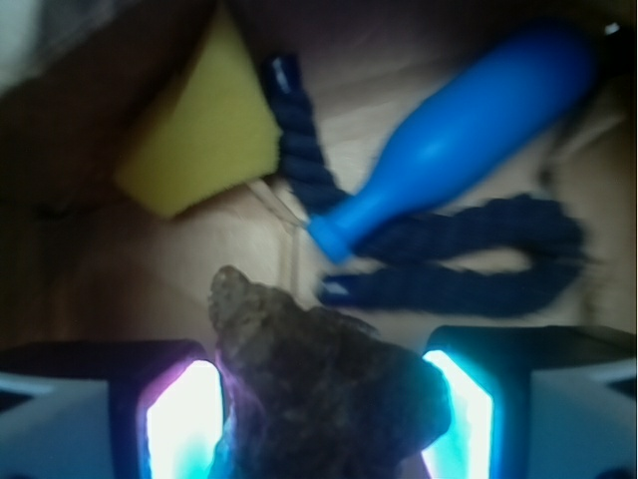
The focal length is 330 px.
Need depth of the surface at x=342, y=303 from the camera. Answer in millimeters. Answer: 116 millimeters
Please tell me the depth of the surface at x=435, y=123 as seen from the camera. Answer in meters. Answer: 0.096 meters
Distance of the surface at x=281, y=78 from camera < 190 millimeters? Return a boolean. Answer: true
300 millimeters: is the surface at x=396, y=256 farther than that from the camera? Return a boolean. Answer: false
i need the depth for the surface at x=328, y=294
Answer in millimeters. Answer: 116 millimeters
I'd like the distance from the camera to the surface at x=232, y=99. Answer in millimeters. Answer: 92 millimeters
